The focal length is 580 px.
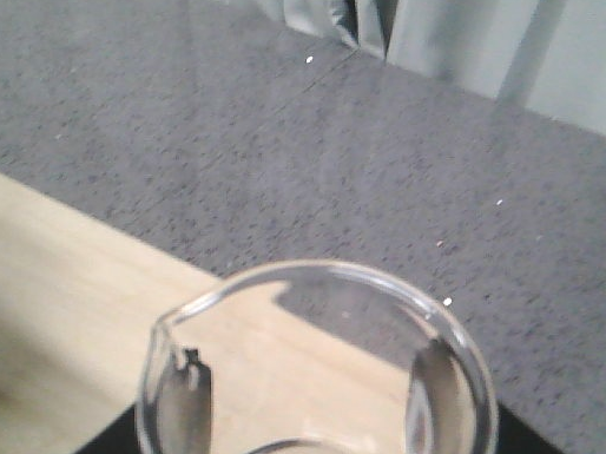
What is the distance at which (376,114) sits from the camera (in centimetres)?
46.1

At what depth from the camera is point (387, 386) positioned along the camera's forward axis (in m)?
0.106

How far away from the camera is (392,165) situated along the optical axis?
1.340 feet

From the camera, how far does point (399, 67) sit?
0.529 metres

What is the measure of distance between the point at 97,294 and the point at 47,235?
5.0cm

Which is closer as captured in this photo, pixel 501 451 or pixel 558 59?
pixel 501 451

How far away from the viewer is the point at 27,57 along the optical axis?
464mm

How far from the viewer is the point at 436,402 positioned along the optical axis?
0.327 ft

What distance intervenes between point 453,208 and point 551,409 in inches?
5.86

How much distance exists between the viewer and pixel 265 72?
1.617ft

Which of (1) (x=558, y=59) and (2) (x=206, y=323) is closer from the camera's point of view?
(2) (x=206, y=323)

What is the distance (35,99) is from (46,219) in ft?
0.514

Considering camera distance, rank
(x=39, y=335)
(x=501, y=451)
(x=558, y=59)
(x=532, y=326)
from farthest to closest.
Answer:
(x=558, y=59) → (x=532, y=326) → (x=39, y=335) → (x=501, y=451)

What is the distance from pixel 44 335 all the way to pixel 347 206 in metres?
0.191

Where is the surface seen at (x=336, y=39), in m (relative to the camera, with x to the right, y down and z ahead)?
(0.032, -0.177, 0.550)

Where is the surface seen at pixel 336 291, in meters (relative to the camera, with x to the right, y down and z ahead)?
(0.006, 0.011, 0.096)

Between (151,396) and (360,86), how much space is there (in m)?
0.433

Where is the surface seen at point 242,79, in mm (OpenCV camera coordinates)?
(-50, -121, 479)

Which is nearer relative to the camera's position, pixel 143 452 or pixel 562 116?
pixel 143 452

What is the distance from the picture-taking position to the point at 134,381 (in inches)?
9.36

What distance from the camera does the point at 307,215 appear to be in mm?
357

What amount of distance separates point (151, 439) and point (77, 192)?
0.970 ft

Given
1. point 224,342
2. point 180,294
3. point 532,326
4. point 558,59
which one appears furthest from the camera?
point 558,59
